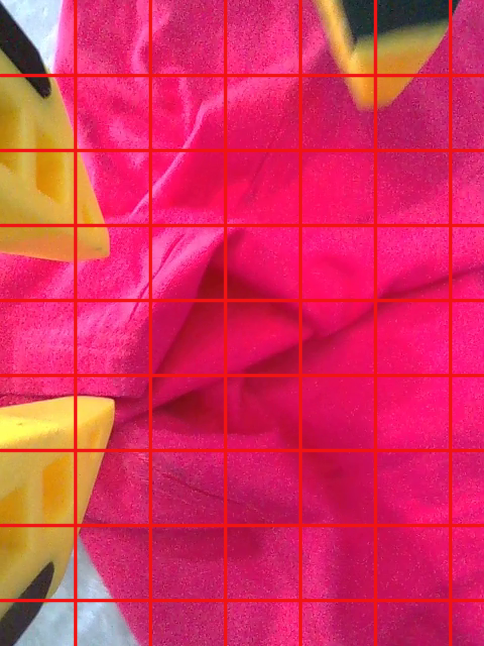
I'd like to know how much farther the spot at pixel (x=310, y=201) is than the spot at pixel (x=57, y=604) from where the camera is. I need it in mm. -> 63
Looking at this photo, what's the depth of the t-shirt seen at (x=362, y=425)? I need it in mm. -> 169
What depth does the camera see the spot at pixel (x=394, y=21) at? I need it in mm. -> 146
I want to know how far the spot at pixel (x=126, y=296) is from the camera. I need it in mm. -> 150
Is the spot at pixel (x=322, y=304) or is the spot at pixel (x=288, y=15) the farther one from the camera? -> spot at pixel (x=288, y=15)
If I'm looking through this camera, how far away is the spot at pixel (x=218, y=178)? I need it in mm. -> 189
